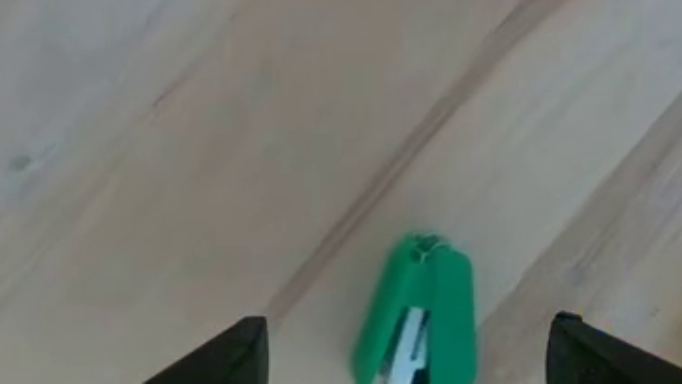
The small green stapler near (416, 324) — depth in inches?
Approximately 5.3 inches
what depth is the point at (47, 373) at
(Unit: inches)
Approximately 5.4 inches
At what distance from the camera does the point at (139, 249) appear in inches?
Approximately 5.4 inches
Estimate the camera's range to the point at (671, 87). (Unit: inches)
Approximately 6.1 inches
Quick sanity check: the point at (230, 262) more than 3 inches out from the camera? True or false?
True
